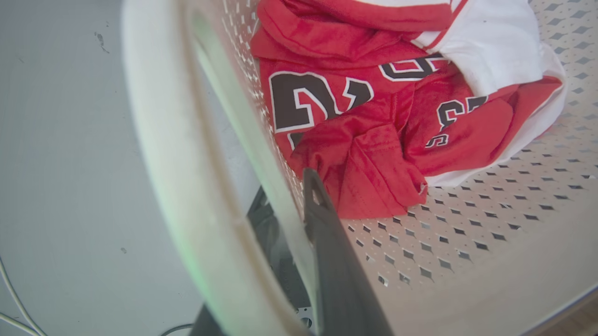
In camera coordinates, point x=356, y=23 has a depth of 17.9 centimeters.
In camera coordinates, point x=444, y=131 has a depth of 20.1 centimeters.
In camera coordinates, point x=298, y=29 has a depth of 17.9 centimeters.
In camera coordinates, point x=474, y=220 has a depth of 18.1 centimeters.
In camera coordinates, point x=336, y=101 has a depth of 20.4 centimeters.
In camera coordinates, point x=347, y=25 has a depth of 18.2 centimeters.
